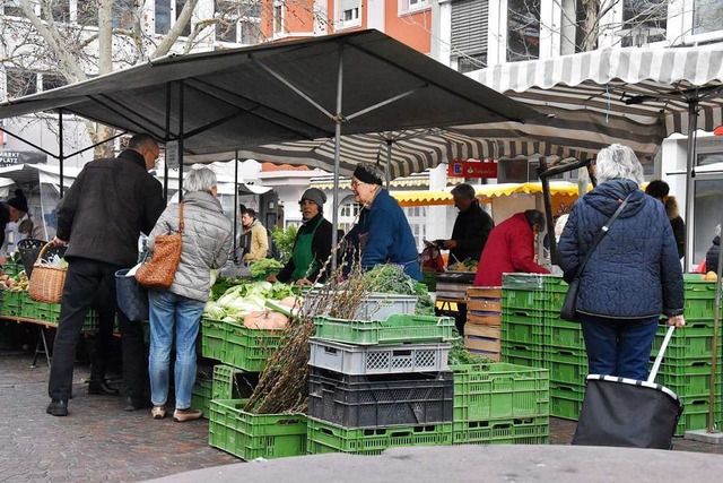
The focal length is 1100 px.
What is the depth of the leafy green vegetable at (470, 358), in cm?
674.8
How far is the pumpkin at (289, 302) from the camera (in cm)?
768.4
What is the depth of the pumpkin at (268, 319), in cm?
736.5
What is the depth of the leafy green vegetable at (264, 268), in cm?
1230.5
